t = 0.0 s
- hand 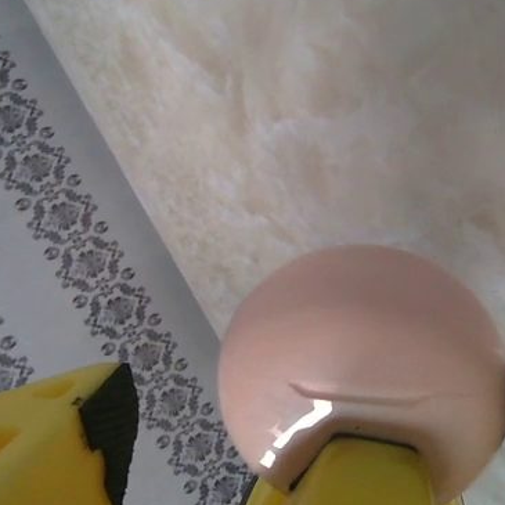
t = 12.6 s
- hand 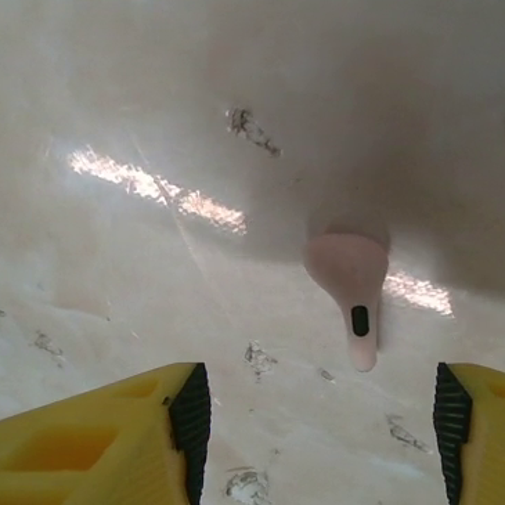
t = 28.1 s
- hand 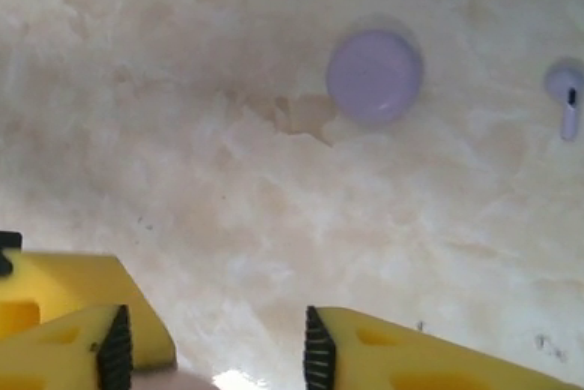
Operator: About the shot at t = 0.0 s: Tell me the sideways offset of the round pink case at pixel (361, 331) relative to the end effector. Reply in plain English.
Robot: Laterally, the round pink case at pixel (361, 331) lies away from the gripper tips by 0.6 cm right.
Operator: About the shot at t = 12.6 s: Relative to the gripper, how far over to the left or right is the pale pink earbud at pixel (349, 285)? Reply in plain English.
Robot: Laterally, the pale pink earbud at pixel (349, 285) lies away from the gripper tips by 0.5 cm right.
